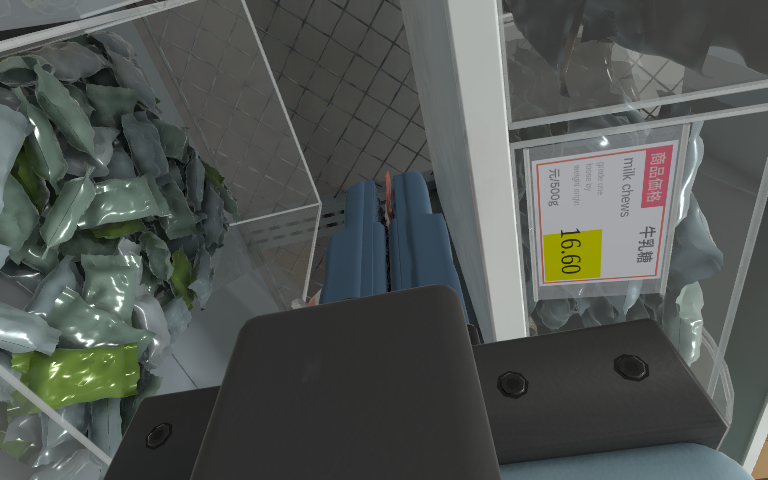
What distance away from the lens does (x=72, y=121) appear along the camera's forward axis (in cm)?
25.8

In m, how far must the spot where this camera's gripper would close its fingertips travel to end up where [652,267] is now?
0.137

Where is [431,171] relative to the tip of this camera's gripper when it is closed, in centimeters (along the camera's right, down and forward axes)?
(6.9, -9.1, 47.3)

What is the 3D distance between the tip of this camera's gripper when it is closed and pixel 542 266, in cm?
9.9

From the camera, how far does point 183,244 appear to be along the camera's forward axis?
390mm

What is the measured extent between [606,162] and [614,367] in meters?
0.139

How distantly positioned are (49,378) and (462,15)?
271 millimetres

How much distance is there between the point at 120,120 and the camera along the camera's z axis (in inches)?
12.87

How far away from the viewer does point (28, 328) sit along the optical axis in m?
0.222

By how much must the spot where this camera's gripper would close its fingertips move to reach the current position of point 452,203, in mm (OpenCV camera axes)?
(58, -21, 215)

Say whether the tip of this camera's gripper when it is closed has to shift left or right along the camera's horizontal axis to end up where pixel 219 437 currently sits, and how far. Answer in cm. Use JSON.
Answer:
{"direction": "left", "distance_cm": 2.1}

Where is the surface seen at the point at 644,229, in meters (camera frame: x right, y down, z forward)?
(0.119, -0.005, 0.192)

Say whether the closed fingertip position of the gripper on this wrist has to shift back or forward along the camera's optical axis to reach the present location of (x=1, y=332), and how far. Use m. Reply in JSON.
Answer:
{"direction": "forward", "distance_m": 0.056}

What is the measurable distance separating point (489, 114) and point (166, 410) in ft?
0.482

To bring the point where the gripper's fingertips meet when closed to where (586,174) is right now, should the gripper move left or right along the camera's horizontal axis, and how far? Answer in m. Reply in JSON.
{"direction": "right", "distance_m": 0.085}

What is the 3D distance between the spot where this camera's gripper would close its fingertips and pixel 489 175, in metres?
0.052

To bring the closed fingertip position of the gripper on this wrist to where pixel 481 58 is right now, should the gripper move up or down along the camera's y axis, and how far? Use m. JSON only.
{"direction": "up", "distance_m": 0.056}

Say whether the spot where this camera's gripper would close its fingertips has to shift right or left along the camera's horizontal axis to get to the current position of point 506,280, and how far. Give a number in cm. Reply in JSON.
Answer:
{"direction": "right", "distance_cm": 5.9}

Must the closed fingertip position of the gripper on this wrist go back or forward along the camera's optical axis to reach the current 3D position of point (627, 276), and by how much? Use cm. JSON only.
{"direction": "forward", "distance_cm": 5.0}

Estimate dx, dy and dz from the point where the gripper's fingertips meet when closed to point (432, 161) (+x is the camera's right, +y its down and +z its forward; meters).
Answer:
(0.062, -0.093, 0.400)
